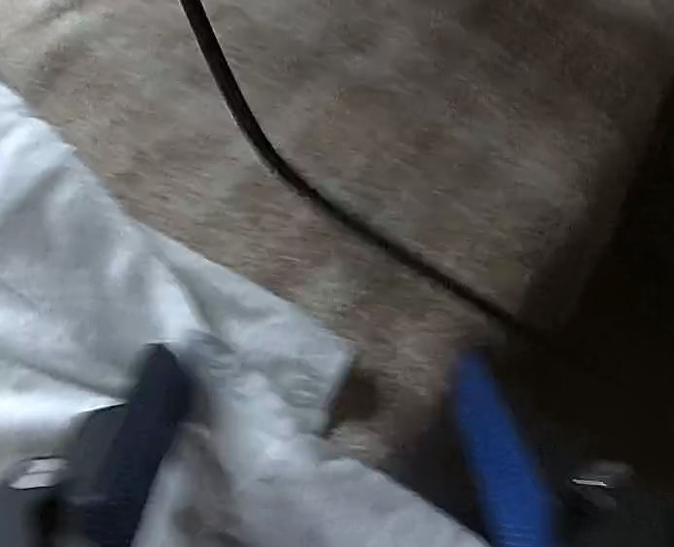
### How much is the distance from the point at (x=125, y=198) to the point at (x=386, y=112), in inches? Roughly is fine. Don't use digits.
Three inches.

### Is the camera more than 8 inches away from the point at (x=510, y=192)?
No.

### Please report the distance between the lens and the point at (x=248, y=76). (Unit: inches) Roughly is fine. Don't use digits.
Six inches.

### Camera-to-point at (x=313, y=337) range, in inches? Roughly is fine. Don't use digits.
Five inches.

